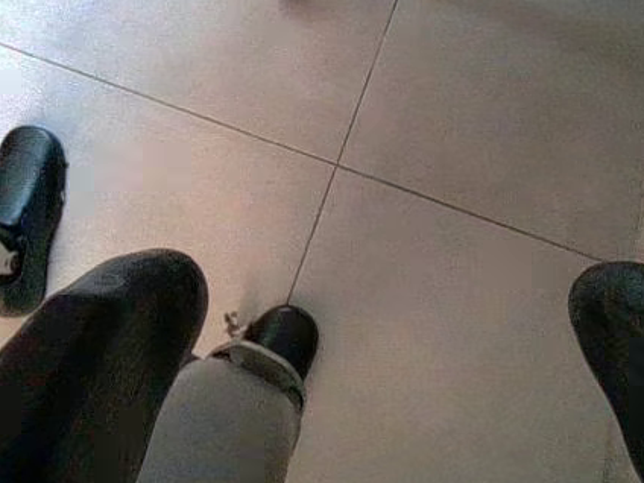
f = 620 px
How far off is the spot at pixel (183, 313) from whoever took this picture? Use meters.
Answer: 0.099 m.
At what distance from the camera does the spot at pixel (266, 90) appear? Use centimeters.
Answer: 62.4 cm.
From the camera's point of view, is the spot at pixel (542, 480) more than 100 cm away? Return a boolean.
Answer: False
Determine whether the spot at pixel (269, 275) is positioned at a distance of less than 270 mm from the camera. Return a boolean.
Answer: False
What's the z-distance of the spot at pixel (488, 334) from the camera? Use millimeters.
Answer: 628 mm.
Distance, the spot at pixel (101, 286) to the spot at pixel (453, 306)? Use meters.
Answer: 0.573 m.
